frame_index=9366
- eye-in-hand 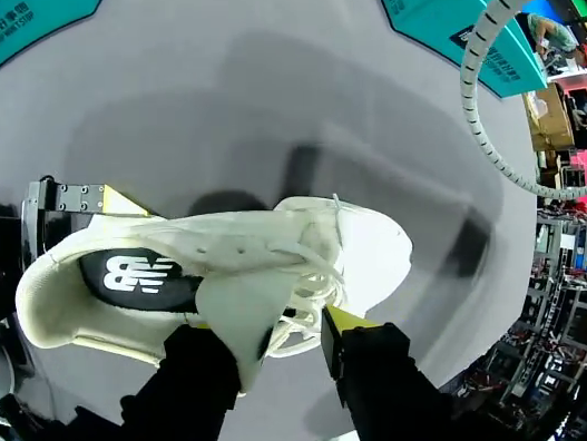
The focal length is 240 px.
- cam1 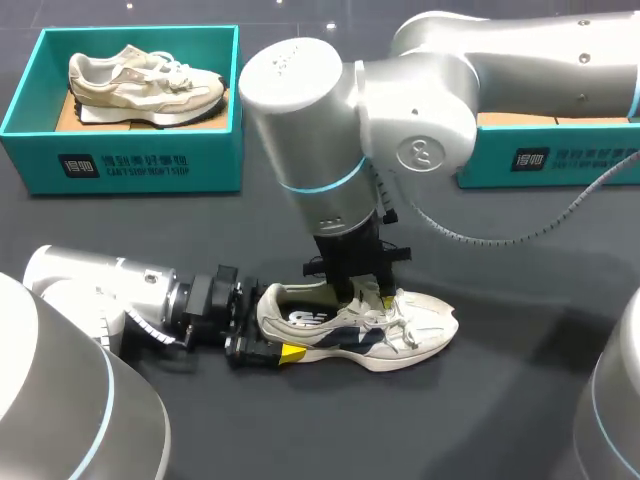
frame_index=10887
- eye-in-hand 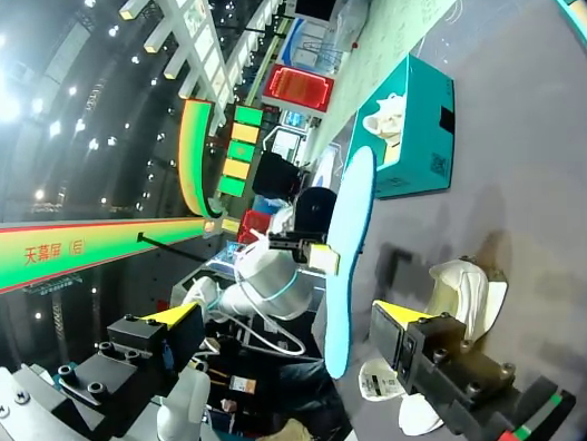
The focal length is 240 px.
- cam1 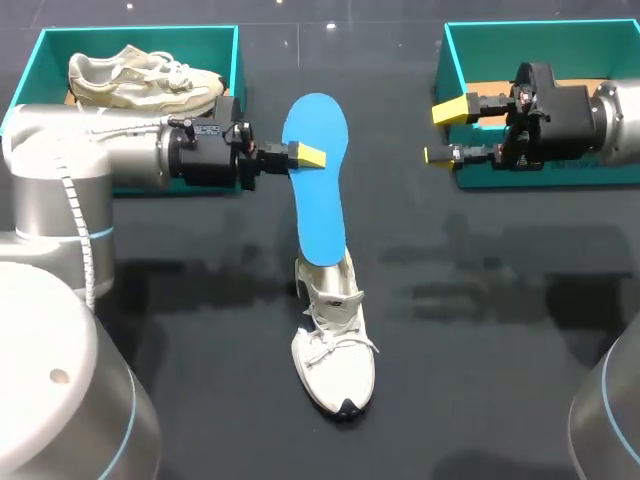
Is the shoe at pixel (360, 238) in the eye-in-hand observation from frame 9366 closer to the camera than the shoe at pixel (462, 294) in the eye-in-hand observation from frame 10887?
yes
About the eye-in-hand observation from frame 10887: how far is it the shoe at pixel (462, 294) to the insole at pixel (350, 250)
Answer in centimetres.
16.8 cm
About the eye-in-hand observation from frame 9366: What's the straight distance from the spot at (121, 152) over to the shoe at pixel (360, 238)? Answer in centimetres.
20.9 cm
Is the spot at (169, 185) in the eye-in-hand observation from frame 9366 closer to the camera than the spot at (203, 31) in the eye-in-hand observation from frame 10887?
yes
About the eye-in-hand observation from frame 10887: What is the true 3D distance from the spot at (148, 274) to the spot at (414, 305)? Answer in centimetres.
840.4 cm
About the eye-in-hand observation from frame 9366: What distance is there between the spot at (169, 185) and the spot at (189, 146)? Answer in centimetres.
3.7 cm
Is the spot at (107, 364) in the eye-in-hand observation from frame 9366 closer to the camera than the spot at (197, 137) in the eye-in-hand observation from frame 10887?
yes
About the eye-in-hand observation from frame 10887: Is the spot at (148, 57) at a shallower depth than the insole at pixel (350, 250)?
no
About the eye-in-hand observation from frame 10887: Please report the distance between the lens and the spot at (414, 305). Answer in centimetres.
42.4 cm
